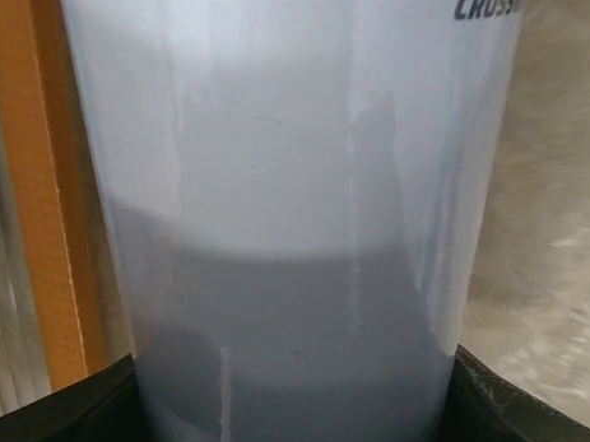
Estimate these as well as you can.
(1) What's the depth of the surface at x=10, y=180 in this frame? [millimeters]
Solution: 179 mm
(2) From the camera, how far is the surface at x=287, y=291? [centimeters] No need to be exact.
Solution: 7 cm
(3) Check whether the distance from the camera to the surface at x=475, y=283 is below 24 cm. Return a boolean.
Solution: true
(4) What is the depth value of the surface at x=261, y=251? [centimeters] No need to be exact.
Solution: 7 cm
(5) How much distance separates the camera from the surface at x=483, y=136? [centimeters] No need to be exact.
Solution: 8 cm
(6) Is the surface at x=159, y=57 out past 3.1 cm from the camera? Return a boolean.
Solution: true
